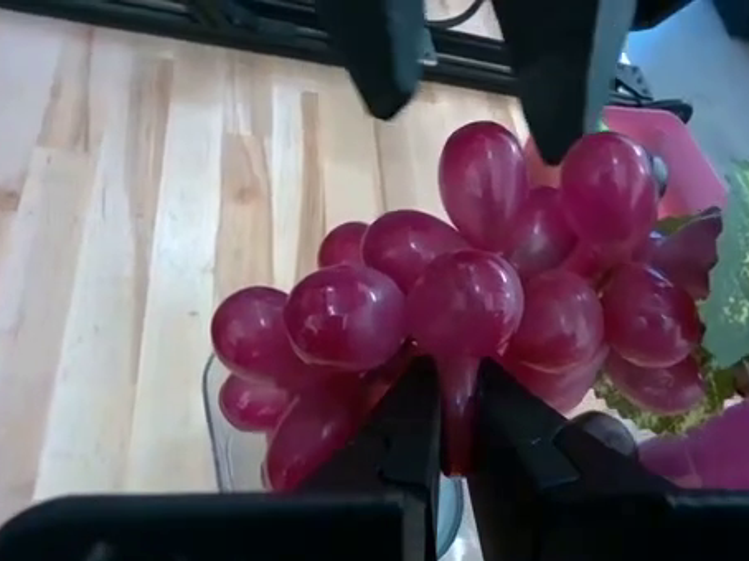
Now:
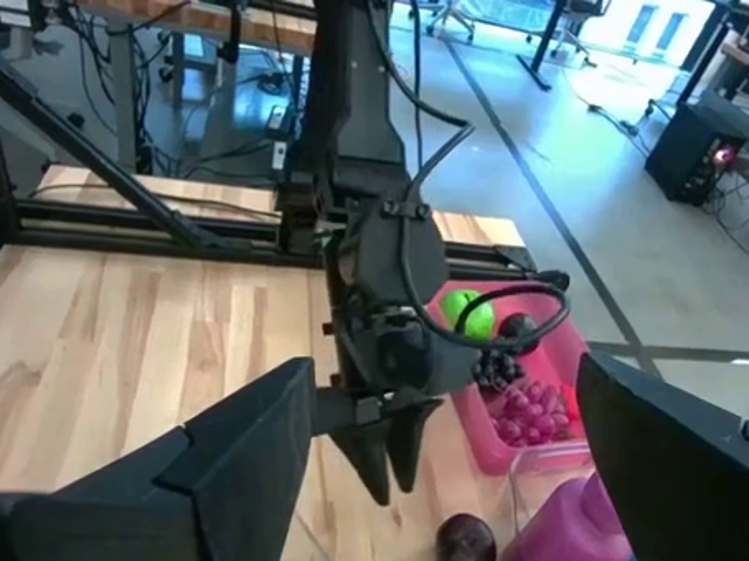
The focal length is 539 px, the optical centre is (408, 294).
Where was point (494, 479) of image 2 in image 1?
hidden
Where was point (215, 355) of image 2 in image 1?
[257, 182]
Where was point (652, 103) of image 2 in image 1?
out of view
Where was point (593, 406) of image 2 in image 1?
on the gripper
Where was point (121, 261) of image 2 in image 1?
[114, 39]
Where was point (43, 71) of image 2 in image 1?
out of view
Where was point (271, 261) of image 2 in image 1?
[322, 57]
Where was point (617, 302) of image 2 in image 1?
hidden
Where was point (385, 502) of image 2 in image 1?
hidden
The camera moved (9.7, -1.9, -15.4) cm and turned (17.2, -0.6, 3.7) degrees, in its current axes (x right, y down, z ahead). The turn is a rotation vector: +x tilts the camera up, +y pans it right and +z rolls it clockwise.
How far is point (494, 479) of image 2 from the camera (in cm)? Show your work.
Match in image 1: hidden, so can't triangulate
Depth ≈ 58.8 cm
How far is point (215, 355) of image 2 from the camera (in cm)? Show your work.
Match in image 1: (257, 182)
Lens distortion: small
With the camera's turn undone = (257, 182) rotated by (-17.2, 0.6, -3.7) degrees = (264, 355)
Disparity in x = 264 − 215 = 49 px
Pixels from centre = 264 − 408 = -144 px
Depth = (focal length × move right − pixels from centre × move ahead) / disparity = (539 × 9.7 − (-144) × (-15.4)) / 49 = (5228.3 − 2217.6) / 49 = 3010.7 / 49 = 61.4 cm
